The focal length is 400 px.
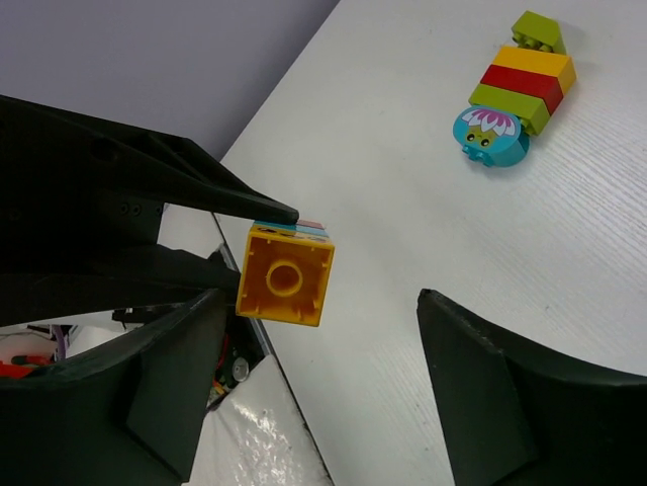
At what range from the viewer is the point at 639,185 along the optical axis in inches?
11.57

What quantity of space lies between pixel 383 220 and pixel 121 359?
37.4 centimetres

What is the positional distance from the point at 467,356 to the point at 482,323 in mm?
12

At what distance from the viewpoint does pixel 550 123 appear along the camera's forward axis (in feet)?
1.138

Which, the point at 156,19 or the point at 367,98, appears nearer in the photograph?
the point at 367,98

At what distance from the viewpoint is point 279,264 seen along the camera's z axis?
145mm

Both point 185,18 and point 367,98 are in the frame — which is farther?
point 185,18

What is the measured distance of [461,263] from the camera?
0.366 m

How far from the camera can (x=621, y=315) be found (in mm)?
280

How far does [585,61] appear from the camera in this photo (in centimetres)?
34.2

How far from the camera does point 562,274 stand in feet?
1.019

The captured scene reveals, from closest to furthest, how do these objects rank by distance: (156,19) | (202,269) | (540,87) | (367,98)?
(202,269) → (540,87) → (367,98) → (156,19)

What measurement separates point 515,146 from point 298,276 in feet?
0.889

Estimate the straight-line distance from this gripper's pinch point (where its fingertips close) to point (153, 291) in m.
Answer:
0.071

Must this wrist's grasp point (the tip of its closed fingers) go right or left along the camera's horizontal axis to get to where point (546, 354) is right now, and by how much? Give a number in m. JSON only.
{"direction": "right", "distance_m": 0.048}

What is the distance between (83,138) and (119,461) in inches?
4.37

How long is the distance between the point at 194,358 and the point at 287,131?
0.512m

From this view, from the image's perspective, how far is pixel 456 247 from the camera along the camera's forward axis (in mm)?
373

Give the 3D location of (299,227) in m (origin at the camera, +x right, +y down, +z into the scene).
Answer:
(-0.009, -0.006, 0.172)

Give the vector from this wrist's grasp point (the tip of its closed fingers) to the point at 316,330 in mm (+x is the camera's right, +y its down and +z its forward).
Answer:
(-3, 80, 304)

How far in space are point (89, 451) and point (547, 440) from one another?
0.074 metres

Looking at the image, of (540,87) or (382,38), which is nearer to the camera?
(540,87)

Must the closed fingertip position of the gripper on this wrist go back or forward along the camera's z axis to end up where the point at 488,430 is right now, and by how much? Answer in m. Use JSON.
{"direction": "back", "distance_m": 0.065}

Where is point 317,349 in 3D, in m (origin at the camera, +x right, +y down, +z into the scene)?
(-0.002, 0.121, 0.445)

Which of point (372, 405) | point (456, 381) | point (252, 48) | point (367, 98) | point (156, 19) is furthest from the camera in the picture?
point (252, 48)

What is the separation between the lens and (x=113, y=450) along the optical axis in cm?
7.1

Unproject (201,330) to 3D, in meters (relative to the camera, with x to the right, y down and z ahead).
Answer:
(-0.036, 0.027, 0.120)
